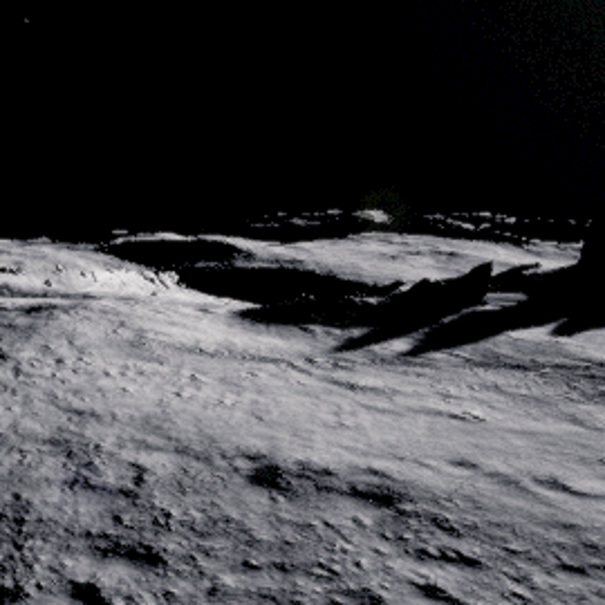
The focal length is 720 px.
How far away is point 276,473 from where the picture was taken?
1222cm

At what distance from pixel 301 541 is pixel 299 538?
0.25ft

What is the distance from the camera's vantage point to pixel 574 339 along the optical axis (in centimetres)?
2964

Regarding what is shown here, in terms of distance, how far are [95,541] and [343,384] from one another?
11.6 m

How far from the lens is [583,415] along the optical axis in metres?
17.7

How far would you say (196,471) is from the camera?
12.1 meters

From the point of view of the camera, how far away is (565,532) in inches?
409

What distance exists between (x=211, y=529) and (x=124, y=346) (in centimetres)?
1352

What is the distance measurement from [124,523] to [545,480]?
7248 mm

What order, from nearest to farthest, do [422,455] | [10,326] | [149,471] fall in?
[149,471], [422,455], [10,326]

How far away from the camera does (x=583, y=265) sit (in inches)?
1844

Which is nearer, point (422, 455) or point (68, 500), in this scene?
point (68, 500)

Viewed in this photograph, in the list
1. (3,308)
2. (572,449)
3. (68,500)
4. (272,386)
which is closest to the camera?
(68,500)

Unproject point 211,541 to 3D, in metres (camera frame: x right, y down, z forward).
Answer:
(-1.27, 3.30, 9.59)

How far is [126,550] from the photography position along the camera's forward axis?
9185 mm

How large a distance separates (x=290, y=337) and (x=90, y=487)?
18038 millimetres

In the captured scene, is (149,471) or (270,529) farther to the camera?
(149,471)

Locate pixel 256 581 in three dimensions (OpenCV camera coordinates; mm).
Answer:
(-585, 3440, 8593)

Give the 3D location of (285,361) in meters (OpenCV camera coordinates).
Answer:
(-0.62, 2.02, 23.21)

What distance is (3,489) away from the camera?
35.5ft

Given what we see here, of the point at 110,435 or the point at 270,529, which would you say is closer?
the point at 270,529

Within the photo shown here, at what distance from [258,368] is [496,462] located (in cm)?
960

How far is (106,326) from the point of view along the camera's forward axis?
83.2 ft
